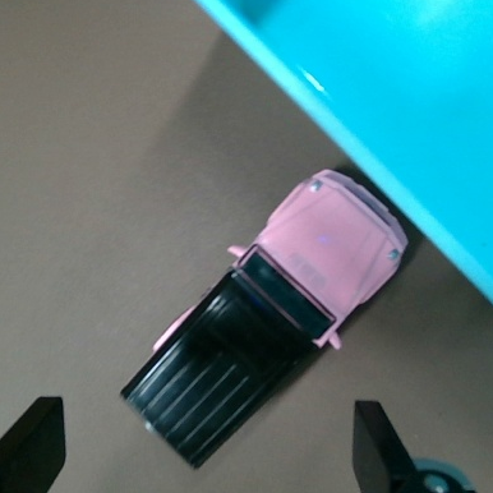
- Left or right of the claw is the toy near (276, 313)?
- Right.
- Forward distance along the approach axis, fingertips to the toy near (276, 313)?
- 2.2 centimetres.
